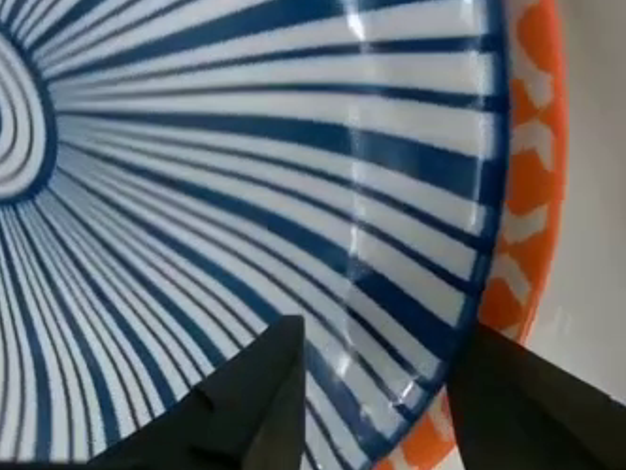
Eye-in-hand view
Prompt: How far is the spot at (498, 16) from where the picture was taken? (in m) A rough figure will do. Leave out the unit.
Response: 0.09

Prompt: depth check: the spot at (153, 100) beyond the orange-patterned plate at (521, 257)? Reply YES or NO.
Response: YES

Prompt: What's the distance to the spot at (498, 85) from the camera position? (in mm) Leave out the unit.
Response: 91

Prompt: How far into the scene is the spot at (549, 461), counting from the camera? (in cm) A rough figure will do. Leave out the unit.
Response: 7

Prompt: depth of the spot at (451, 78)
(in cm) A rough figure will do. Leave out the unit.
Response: 9

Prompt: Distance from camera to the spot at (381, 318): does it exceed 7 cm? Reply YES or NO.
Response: YES

